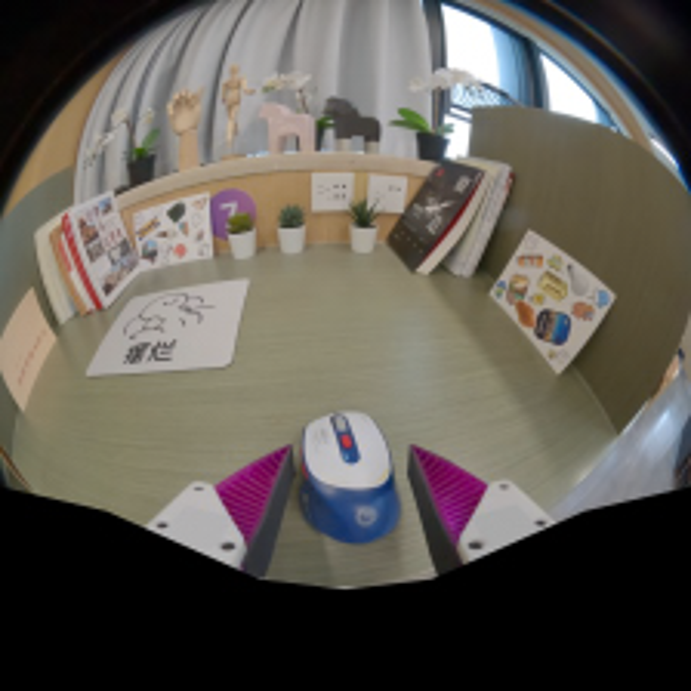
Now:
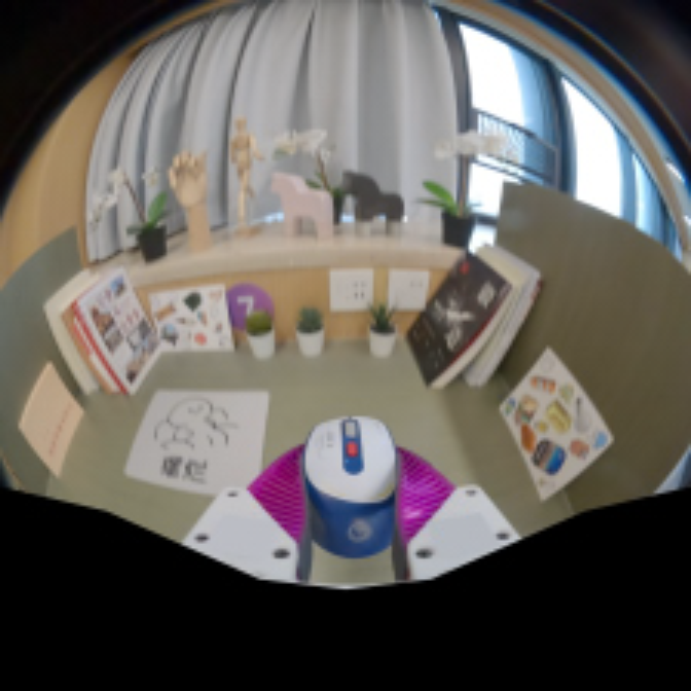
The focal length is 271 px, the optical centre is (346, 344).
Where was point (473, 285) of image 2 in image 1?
[449, 181]
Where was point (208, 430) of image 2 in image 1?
[181, 314]
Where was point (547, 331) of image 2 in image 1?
[525, 217]
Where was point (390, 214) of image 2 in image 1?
[368, 136]
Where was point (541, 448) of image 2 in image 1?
[542, 319]
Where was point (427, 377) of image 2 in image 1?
[411, 266]
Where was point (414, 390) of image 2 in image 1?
[400, 275]
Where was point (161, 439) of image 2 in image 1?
[130, 332]
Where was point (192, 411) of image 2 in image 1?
[166, 304]
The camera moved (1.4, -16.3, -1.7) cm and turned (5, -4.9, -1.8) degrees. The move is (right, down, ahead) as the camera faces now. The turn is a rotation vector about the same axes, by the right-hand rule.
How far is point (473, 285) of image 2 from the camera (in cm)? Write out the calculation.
Match in image 1: (449, 181)
Lens distortion: too large to triangulate
Depth by eye ≈ 44.8 cm
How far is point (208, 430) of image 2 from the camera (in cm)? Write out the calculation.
Match in image 1: (181, 314)
Lens distortion: too large to triangulate
Depth by eye ≈ 39.3 cm
